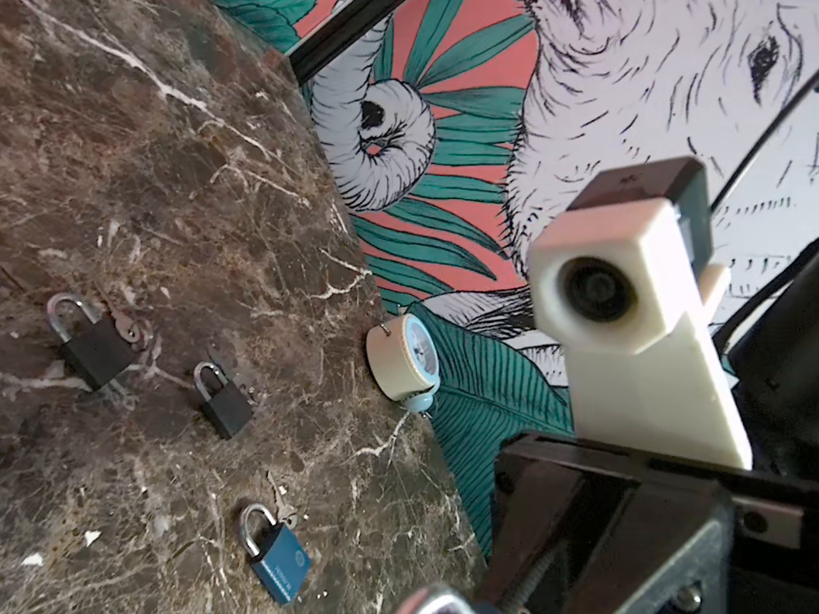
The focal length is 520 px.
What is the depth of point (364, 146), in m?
0.75
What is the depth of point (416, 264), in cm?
74.1
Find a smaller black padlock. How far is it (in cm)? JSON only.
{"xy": [224, 405], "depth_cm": 35.8}
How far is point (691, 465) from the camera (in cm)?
15.5
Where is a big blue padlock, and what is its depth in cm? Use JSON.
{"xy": [275, 553], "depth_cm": 34.5}
